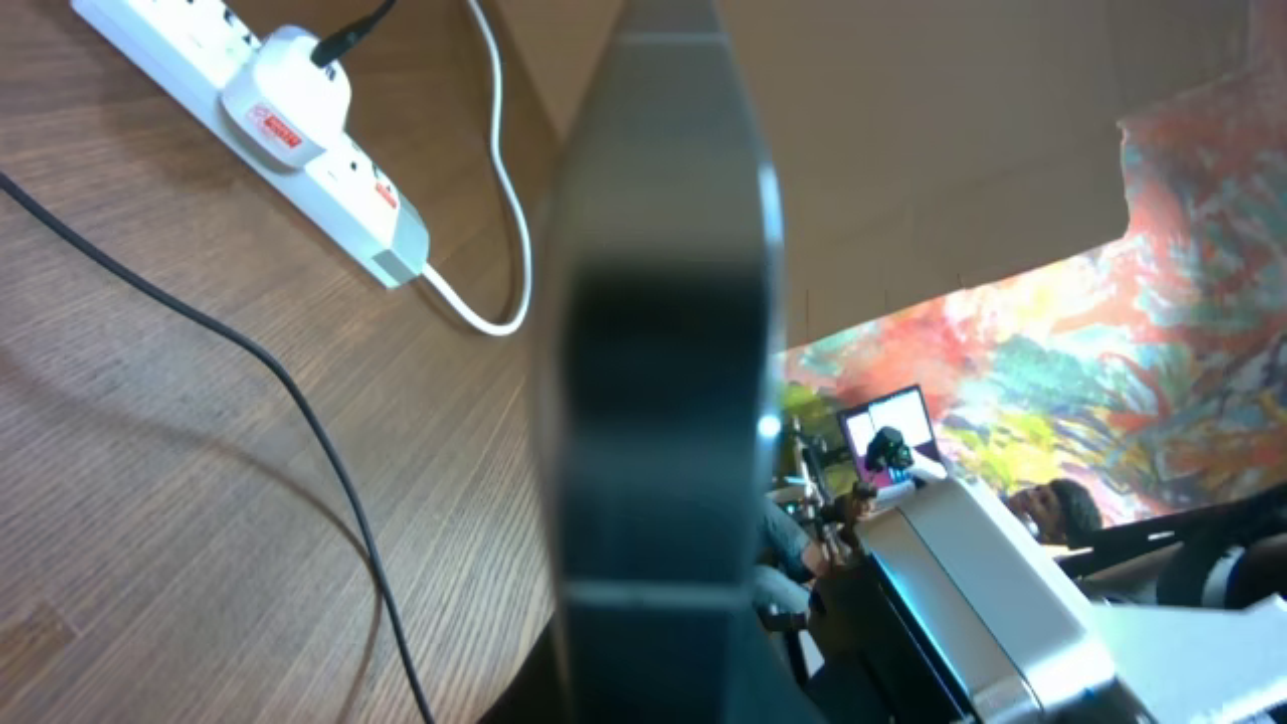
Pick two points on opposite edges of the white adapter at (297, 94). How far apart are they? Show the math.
Physical size ≈ 4.7 cm
Opposite edges: (257, 139), (321, 69)
Size in pixels = √((321 − 257)² + (139 − 69)²) = 95 px
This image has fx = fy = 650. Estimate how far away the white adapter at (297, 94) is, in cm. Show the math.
Distance from the camera = focal length × physical size / size in pixels = 650 × 4.7 / 95 = 32.2 cm
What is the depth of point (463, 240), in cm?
53.3
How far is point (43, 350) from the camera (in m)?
0.229
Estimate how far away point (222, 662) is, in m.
0.251
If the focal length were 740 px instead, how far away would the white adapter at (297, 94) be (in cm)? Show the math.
Distance from the camera = focal length × physical size / size in pixels = 740 × 4.7 / 95 = 36.6 cm
